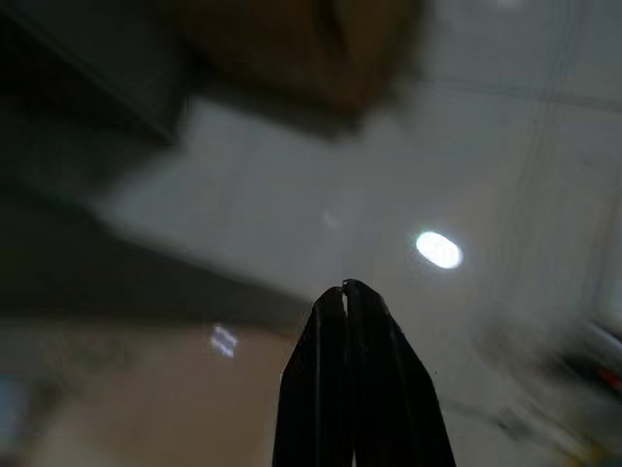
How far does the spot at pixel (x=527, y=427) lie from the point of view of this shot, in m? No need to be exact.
0.60 meters.
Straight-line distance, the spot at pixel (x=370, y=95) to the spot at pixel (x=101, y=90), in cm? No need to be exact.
57 centimeters.
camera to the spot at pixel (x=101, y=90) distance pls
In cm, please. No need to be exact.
80 centimeters.
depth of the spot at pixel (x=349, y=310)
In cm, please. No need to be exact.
9 centimeters.
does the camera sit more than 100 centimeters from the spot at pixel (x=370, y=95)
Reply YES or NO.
NO.
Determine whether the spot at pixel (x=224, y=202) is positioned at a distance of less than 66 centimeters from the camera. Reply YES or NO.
NO.
